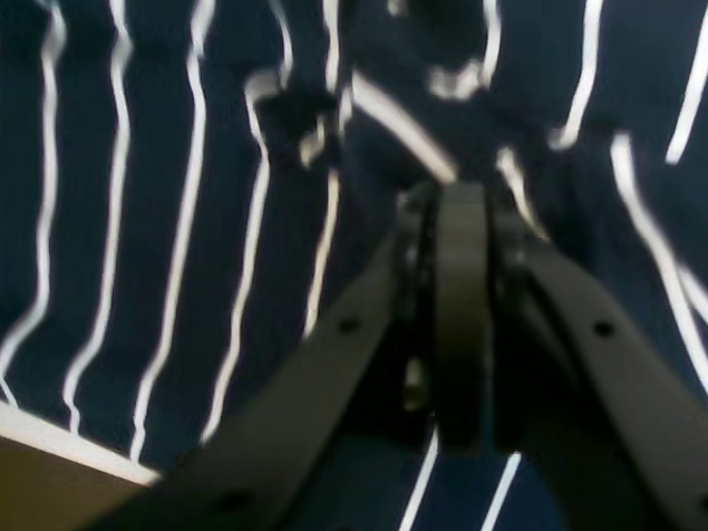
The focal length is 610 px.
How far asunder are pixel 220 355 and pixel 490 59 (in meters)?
0.135

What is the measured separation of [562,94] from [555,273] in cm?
7.2

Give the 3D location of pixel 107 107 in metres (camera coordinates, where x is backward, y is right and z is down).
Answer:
(-0.214, -0.076, -0.050)

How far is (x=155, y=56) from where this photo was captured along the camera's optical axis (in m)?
0.203

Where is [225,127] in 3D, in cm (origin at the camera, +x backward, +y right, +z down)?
(-20.0, -3.7, -4.2)

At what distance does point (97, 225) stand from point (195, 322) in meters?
0.046

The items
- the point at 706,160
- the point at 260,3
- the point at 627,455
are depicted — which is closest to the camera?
the point at 627,455

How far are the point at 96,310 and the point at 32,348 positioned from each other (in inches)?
1.33

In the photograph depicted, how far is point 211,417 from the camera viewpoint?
230 millimetres

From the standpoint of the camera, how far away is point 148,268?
8.87 inches

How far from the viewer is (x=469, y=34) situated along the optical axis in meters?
0.153

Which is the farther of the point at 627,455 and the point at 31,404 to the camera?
the point at 31,404

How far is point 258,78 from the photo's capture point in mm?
191

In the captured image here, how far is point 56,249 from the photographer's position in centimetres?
23.8

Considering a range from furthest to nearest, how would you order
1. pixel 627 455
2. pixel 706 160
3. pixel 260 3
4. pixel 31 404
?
1. pixel 31 404
2. pixel 260 3
3. pixel 706 160
4. pixel 627 455

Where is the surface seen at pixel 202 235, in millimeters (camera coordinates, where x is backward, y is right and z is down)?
(-214, -48, -9)

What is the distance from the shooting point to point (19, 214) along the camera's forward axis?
0.239m

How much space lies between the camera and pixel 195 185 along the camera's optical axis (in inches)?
8.24

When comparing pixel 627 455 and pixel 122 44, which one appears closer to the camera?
pixel 627 455

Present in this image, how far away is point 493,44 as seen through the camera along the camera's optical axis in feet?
0.490

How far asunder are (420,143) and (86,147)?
119 mm

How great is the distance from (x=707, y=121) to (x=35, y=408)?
9.94 inches

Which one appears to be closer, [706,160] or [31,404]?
[706,160]
